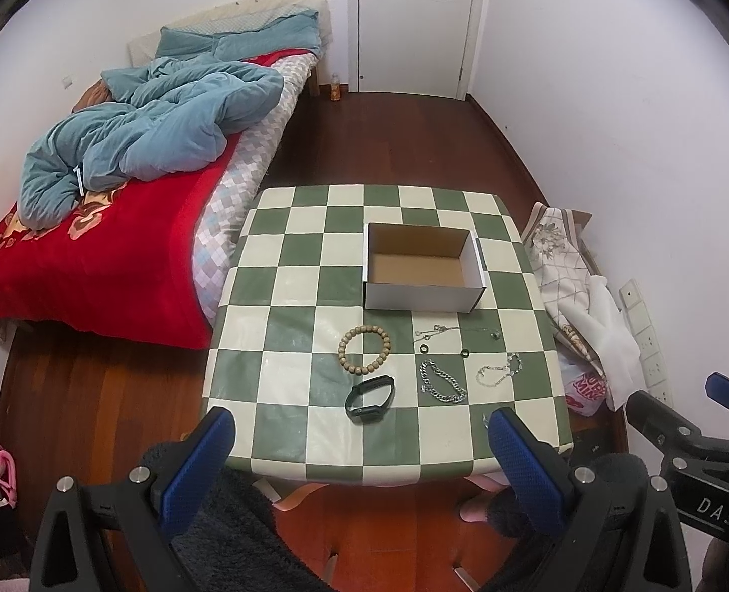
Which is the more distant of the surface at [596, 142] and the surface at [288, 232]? surface at [596, 142]
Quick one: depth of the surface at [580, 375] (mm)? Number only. 712
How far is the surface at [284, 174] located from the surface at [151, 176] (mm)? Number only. 869
